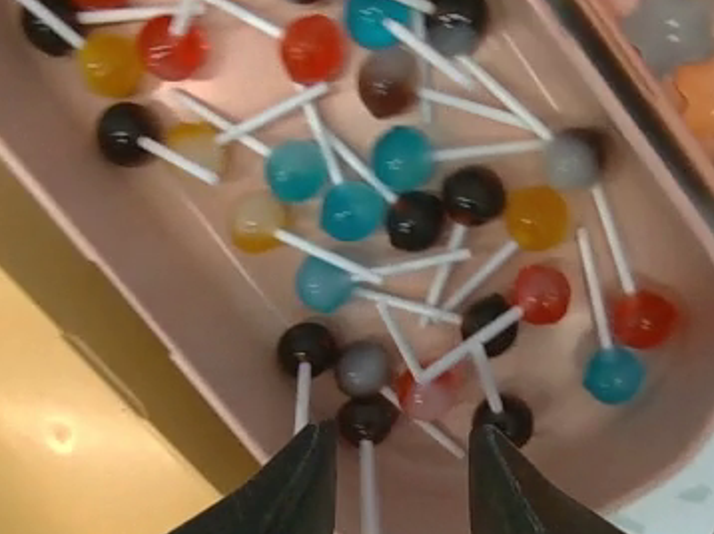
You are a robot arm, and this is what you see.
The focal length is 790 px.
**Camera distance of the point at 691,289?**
17.1 cm.

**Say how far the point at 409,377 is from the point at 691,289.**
6.8 cm.

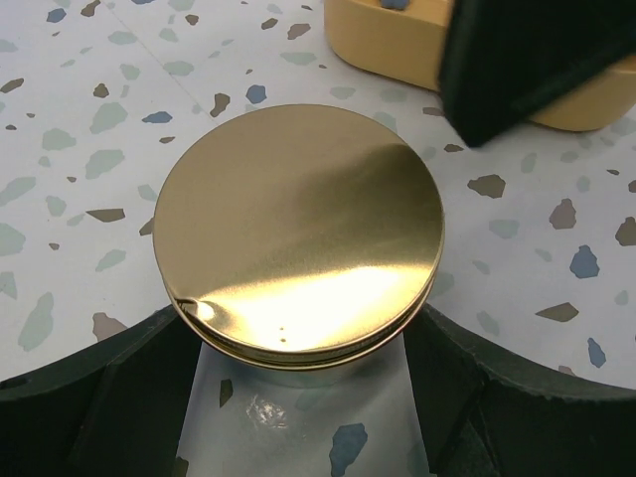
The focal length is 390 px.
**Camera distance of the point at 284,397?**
14.6 cm.

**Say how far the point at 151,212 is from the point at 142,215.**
0.4 cm.

